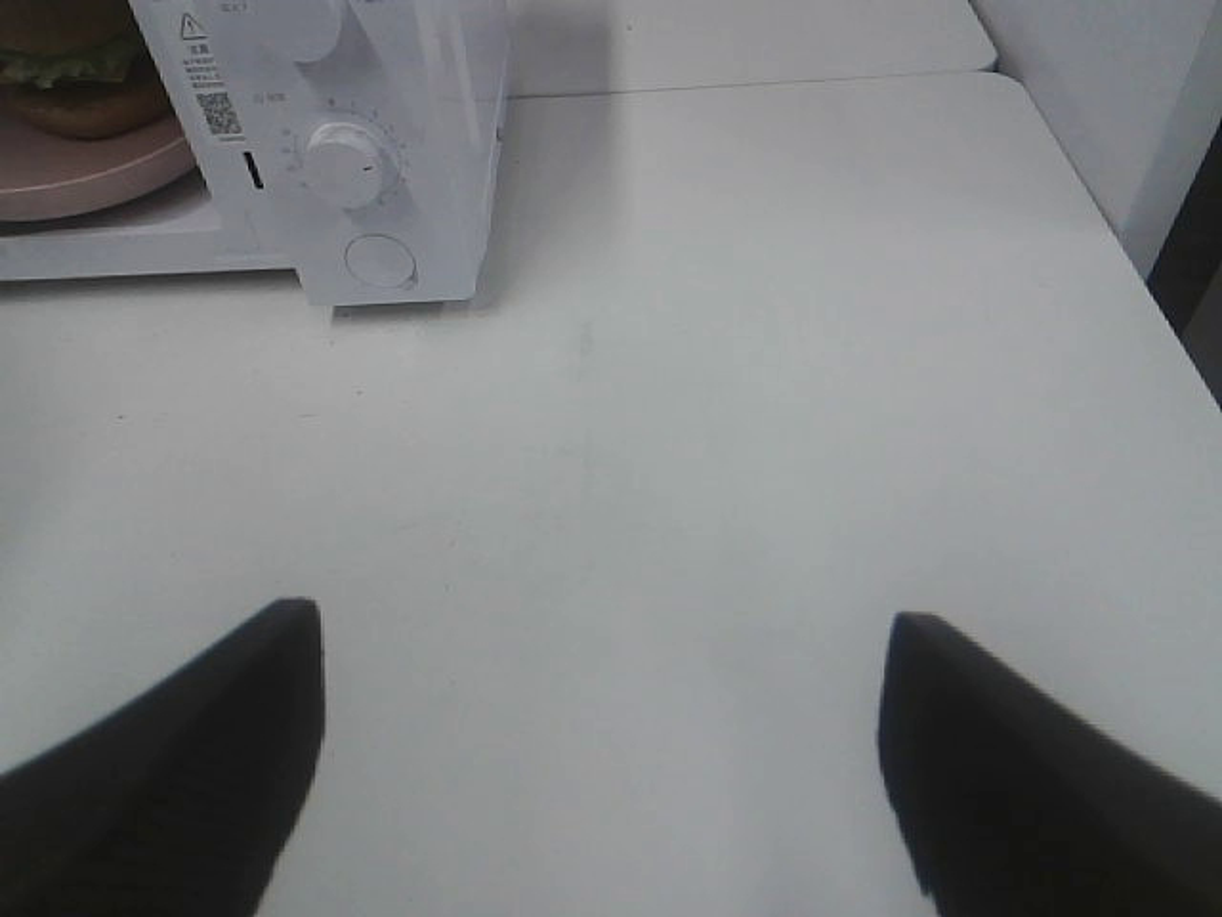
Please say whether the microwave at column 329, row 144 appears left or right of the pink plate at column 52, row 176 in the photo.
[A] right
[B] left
[A] right
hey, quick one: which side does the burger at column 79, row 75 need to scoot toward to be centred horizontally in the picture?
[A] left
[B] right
[B] right
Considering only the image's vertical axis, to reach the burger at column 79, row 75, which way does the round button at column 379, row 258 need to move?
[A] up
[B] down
[A] up
